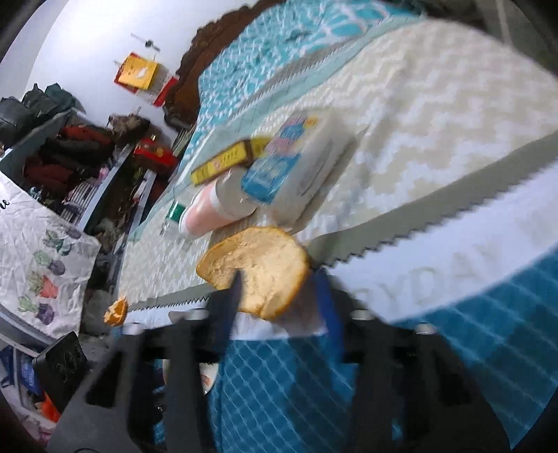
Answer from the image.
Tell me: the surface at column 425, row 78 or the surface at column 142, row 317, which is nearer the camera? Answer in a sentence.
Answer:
In the depth comparison of the surface at column 425, row 78 and the surface at column 142, row 317, the closer one is the surface at column 425, row 78.
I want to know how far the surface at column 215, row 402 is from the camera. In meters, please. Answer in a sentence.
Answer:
The estimated depth of the surface at column 215, row 402 from the camera is 0.133 m.
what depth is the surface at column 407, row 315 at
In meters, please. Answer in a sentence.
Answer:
Seen from the camera, the surface at column 407, row 315 lies at a depth of 0.085 m.
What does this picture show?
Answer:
It shows a robot gripper over a patterned cloth with several small objects lying on it in a cluttered room.
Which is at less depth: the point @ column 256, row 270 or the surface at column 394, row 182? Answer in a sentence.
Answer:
Between the point @ column 256, row 270 and the surface at column 394, row 182, the lens is nearest to the surface at column 394, row 182.
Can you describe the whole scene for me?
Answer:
A few small objects, including a curved orange-tan item, a pinkish cylinder and a bottle-like item with a blue label, sit on a patterned cloth in white, grey and blue. Two dark, blurry gripper fingers reach in from the bottom. Behind the cloth on the left there is a clutter of dark clothes or fabric and other household things.
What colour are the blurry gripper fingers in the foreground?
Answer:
Dark grey to black.
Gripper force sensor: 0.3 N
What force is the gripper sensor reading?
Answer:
The gripper force sensor reads 0.3 N.
